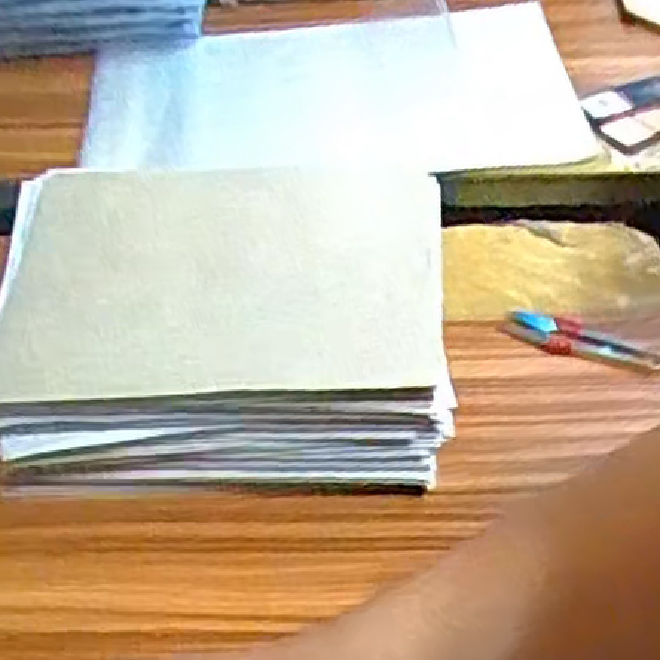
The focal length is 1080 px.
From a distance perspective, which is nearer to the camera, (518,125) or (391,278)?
(391,278)

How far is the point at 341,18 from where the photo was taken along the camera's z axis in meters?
0.983

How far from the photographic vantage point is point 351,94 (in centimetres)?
98.4

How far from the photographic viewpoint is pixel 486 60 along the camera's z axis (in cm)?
101.4

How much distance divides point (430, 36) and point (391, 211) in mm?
373

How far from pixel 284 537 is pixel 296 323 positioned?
0.393ft

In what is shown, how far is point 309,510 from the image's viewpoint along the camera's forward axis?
24.09 inches

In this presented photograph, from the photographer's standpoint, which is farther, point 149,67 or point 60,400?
point 149,67

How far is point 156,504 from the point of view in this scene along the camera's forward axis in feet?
2.018

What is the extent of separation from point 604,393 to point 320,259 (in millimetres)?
197

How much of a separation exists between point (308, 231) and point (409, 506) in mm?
172

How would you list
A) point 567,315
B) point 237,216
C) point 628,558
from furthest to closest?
point 567,315
point 237,216
point 628,558

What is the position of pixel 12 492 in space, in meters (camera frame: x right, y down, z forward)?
(-0.183, 0.094, 0.619)

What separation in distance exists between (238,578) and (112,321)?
6.30 inches

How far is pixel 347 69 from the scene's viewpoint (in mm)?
978

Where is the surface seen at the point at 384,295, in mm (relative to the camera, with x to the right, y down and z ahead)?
(31, -20, 615)

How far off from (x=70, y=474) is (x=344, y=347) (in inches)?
6.79

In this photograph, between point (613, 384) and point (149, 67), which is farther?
point (149, 67)

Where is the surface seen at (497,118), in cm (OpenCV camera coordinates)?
(16.2, -20.5, 104.3)

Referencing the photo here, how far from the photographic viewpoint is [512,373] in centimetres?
67.9

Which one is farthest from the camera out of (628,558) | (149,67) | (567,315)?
(149,67)

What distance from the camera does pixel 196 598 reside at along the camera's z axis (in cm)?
57.4

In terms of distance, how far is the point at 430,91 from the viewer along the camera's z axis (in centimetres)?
100.4
